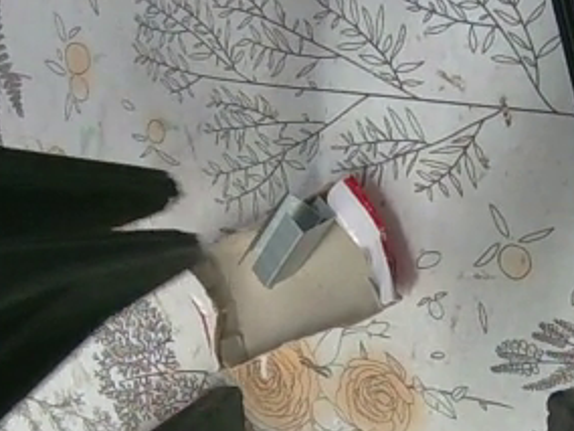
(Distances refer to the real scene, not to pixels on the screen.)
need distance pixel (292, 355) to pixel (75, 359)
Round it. 11 cm
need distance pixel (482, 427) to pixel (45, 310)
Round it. 12 cm
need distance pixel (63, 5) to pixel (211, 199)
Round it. 9 cm
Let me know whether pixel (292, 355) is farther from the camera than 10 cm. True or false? true
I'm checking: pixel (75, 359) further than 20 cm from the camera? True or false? true
